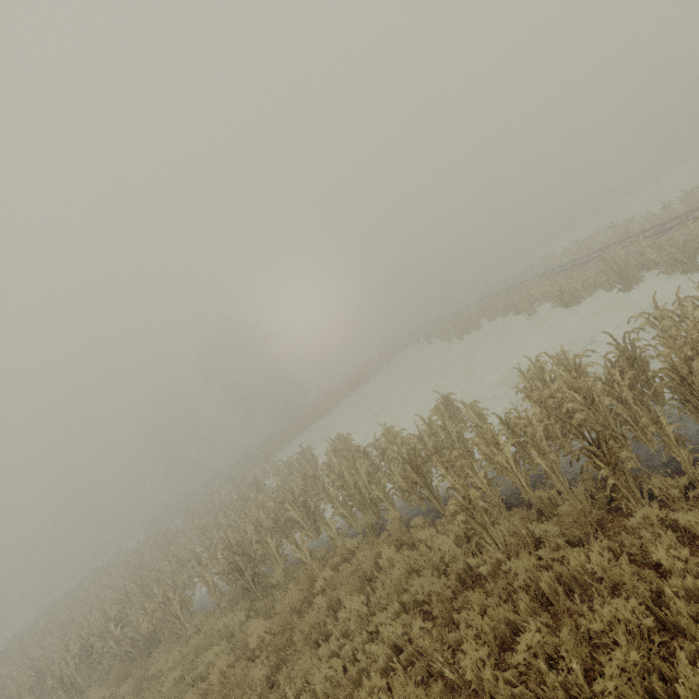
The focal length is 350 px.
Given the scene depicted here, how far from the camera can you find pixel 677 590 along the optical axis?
13.3 ft

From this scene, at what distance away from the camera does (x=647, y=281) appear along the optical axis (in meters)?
15.3

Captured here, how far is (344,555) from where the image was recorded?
31.6 feet

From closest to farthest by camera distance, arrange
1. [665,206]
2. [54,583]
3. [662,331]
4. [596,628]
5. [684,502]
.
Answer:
[596,628] < [684,502] < [662,331] < [665,206] < [54,583]

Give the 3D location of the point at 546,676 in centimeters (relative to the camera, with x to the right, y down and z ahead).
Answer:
(236, 392, 419)

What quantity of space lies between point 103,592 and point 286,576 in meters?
16.8

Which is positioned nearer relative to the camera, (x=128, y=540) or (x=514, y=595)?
(x=514, y=595)

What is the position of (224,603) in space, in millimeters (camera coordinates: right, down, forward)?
(-3972, 8066, 11102)

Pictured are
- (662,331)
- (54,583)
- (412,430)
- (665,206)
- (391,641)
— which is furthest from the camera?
(54,583)

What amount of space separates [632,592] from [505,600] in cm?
193

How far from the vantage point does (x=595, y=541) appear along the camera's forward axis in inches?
206

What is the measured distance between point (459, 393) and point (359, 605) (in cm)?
1241

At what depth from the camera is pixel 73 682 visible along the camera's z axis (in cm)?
1232

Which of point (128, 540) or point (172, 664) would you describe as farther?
point (128, 540)

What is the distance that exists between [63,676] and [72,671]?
2.86 feet

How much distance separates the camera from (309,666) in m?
6.59

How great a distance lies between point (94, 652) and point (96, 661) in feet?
4.63

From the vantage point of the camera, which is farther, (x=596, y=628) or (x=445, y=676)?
(x=445, y=676)

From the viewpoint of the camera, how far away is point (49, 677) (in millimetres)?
12891

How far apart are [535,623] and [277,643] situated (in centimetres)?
536

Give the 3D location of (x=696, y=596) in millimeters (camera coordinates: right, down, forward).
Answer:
(4081, 2911, 4113)
